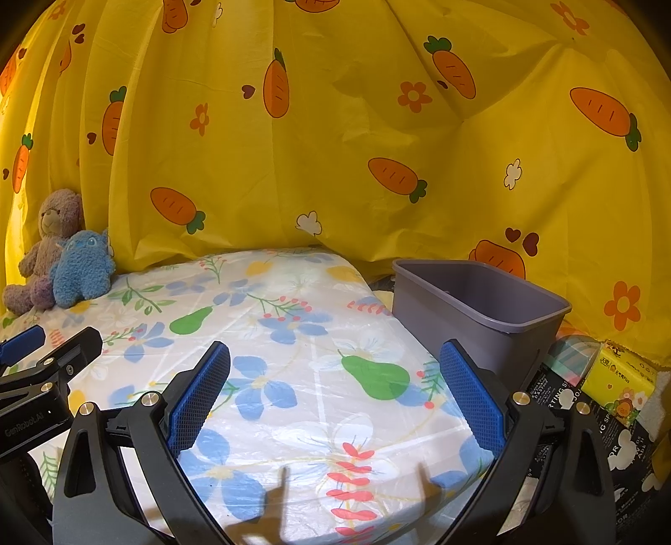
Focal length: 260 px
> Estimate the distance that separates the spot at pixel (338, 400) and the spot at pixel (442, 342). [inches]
About 5.4 in.
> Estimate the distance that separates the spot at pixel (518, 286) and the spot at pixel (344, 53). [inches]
About 24.6 in.
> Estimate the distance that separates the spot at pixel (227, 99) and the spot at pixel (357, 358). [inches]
About 21.0 in.
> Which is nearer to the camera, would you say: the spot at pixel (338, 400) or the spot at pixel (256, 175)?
The spot at pixel (338, 400).
